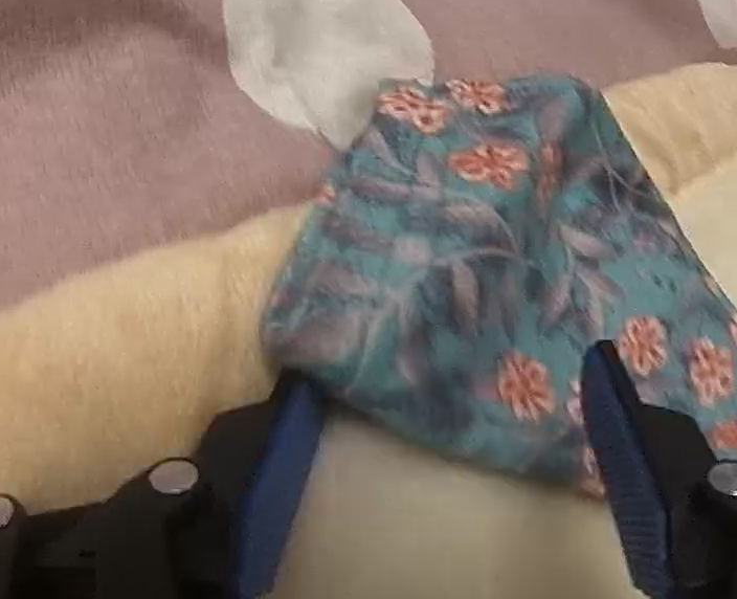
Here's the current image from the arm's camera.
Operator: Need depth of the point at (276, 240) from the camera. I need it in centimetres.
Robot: 12.1
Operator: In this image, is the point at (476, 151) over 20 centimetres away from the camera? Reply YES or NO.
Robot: NO
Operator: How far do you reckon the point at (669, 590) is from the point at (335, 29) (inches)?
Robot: 5.5
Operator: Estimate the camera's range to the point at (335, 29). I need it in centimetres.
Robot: 14.9
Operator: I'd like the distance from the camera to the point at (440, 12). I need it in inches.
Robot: 7.0
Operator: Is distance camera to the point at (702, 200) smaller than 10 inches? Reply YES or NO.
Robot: YES
